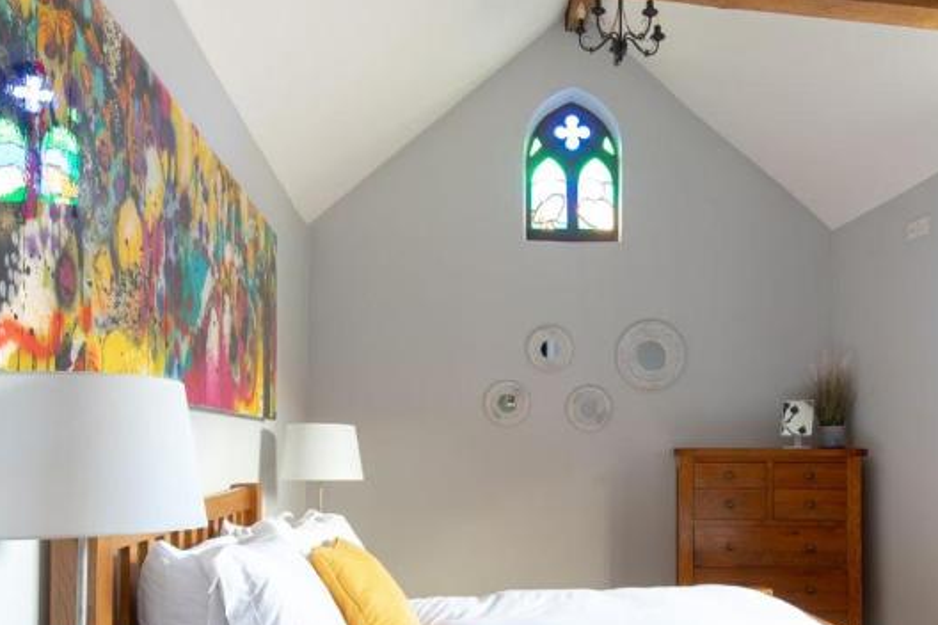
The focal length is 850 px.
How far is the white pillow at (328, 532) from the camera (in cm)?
269.1
